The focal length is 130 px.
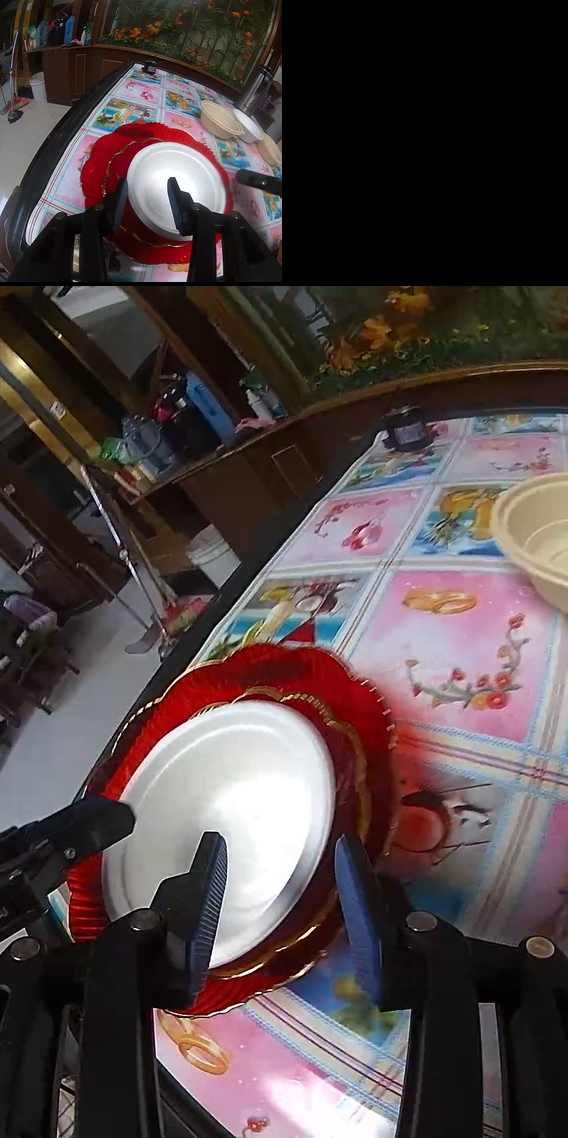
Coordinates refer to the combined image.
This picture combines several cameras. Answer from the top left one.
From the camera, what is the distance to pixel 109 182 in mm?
154

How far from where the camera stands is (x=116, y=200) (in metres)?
0.089

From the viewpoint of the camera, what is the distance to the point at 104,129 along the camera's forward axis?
254 mm

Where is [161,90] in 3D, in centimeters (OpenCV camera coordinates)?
(6.9, -17.5, 43.7)

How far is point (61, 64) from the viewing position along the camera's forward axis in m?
1.061

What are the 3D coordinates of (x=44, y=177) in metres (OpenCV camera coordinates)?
(-0.147, 0.053, 0.157)

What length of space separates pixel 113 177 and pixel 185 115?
0.275 metres

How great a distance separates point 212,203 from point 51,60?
5.562 feet

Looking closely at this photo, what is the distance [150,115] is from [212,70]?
1.318m

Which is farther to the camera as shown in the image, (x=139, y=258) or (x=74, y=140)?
(x=74, y=140)

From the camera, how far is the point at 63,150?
0.198 metres

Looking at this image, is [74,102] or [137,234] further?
[74,102]

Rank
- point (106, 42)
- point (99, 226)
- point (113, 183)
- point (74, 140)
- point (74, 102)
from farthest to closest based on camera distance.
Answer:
point (74, 102), point (106, 42), point (74, 140), point (113, 183), point (99, 226)

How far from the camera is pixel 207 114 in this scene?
29.7cm

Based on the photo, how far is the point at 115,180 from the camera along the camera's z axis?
0.159m

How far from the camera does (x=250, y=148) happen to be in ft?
1.122

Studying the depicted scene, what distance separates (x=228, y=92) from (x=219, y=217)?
1.587m
